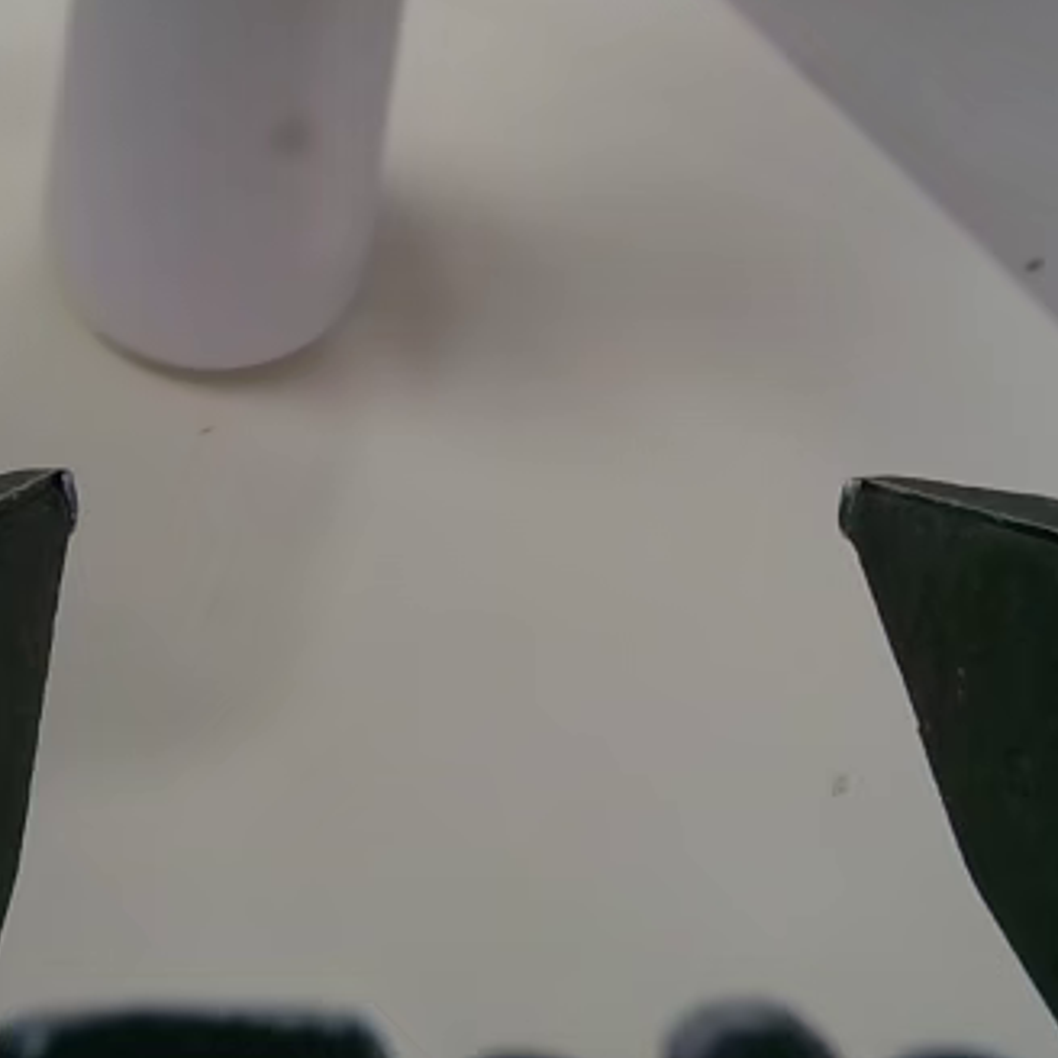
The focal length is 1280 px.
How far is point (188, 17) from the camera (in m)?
0.23
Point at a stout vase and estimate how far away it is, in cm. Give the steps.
Location: (227, 30)
Opposite edges: (74, 4), (394, 49)
Span in pixels = √((394 − 74)² + (49 − 4)²) = 323 px
Actual span ≈ 6.4 cm
Depth = focal length × actual span ÷ span in pixels = 1280 × 6.4 ÷ 323 = 25.4 cm
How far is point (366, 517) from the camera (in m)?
0.30
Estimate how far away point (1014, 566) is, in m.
0.08
